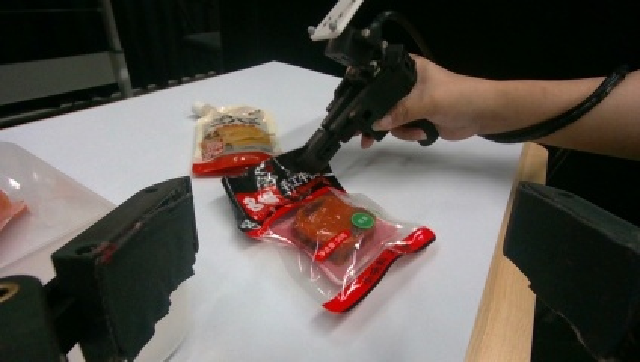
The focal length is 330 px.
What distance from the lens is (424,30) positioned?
1.091 metres

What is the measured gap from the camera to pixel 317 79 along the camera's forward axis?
2.058 ft

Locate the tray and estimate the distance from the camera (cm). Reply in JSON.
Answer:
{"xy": [47, 204], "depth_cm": 23.6}

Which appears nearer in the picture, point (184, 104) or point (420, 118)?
point (420, 118)

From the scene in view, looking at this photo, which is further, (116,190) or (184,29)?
(184,29)

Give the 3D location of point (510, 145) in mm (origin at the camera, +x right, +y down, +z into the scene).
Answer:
(257, -49, 439)

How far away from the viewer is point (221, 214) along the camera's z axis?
10.83 inches

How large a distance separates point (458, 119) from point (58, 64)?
1783 mm

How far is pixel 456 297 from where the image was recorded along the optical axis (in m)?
0.222

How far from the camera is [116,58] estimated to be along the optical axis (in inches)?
61.78

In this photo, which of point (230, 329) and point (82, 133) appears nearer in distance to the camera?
point (230, 329)

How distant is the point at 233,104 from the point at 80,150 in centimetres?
20.6

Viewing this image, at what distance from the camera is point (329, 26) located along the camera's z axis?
0.279m

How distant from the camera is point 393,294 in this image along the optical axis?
0.220m

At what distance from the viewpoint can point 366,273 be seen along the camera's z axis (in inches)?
8.36

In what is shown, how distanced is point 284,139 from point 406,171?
150mm

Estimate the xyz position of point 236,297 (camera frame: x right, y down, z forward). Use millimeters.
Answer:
(-53, 74, 208)

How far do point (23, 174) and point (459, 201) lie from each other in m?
0.362
